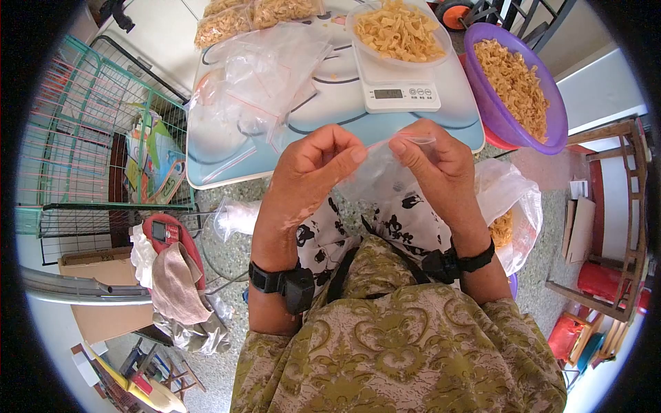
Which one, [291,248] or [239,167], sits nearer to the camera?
[291,248]

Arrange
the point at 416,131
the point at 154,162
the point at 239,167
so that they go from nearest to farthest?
the point at 416,131
the point at 239,167
the point at 154,162

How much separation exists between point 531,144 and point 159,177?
1.48 m

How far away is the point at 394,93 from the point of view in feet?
1.01

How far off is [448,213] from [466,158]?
0.06 m

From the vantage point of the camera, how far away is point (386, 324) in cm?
23.0

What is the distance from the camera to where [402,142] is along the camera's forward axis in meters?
0.19

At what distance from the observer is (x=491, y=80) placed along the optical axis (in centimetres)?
33.0

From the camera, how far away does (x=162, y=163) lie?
801 mm

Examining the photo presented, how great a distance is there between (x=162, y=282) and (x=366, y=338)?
0.53m

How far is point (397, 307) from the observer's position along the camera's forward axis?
0.24 m

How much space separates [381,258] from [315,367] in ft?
0.78

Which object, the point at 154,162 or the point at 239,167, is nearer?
the point at 239,167

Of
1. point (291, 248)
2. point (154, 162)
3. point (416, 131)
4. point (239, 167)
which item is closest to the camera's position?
point (416, 131)

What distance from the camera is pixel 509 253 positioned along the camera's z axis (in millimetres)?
447

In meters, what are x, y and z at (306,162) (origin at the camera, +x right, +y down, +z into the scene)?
(-0.032, -0.043, 0.203)

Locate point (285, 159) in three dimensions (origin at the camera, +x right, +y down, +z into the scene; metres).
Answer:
(-0.054, -0.048, 0.204)

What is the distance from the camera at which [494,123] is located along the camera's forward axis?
36.5 cm

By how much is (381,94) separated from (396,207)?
0.21 metres

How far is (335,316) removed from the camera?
0.792 ft

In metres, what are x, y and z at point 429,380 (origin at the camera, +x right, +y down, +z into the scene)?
(0.084, 0.162, 0.133)

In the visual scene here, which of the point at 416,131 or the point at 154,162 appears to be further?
the point at 154,162

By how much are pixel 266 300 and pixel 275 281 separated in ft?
0.12
